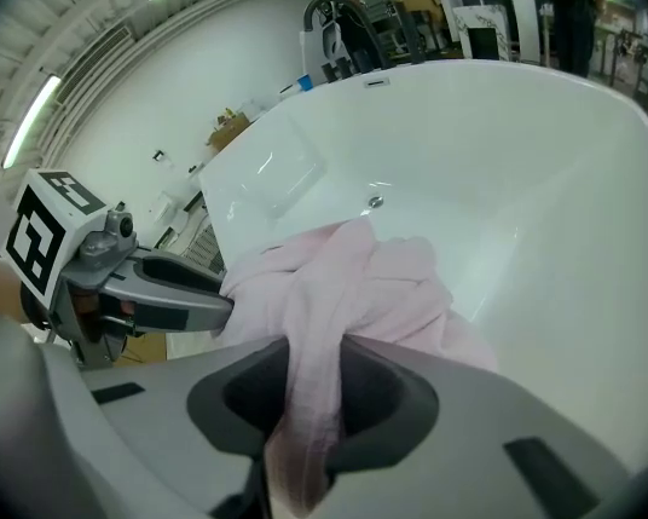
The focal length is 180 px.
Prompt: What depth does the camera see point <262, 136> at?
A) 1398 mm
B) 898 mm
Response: B

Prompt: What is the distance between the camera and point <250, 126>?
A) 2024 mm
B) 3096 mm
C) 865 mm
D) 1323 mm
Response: C

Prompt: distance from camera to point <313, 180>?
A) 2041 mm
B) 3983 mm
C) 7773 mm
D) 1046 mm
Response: D

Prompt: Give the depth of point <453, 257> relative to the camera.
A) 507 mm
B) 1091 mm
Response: A

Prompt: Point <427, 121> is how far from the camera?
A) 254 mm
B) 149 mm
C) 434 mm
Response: C

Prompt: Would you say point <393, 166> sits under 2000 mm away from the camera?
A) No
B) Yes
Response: B

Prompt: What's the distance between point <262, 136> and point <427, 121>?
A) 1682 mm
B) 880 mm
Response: B

